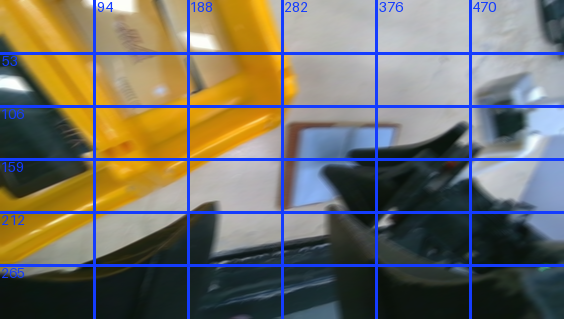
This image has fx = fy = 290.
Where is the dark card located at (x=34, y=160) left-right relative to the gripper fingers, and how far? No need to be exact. left 0.17m
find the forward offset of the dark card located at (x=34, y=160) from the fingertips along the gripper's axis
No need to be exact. 0.06m
